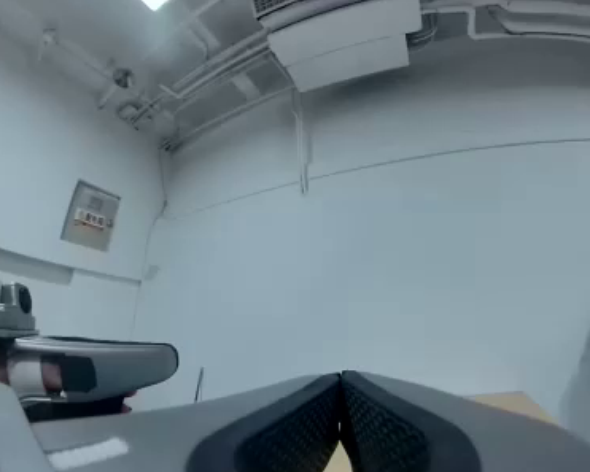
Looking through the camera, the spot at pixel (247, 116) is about 2224 millimetres away.
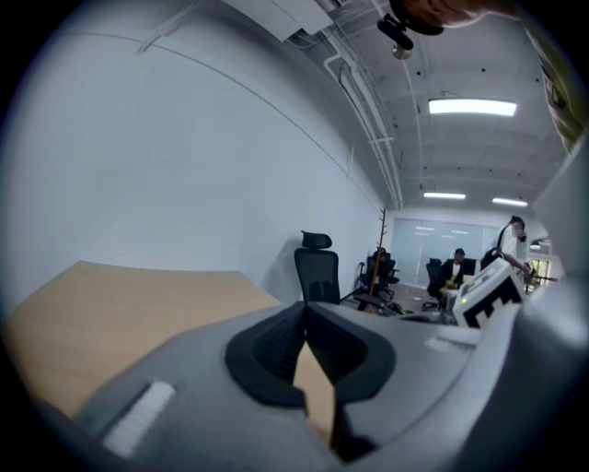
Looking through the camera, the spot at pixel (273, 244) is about 1149 millimetres away.
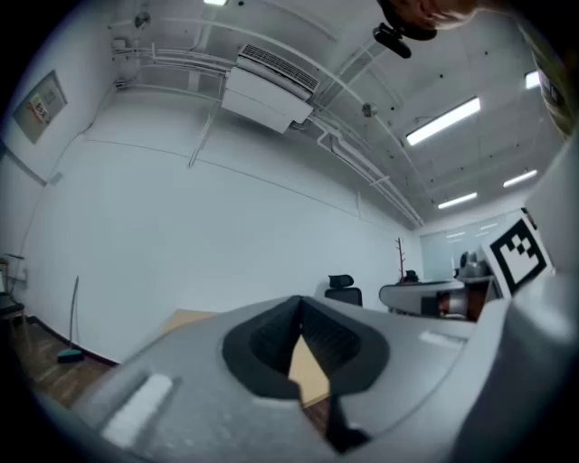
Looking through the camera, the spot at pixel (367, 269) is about 2283 millimetres away.
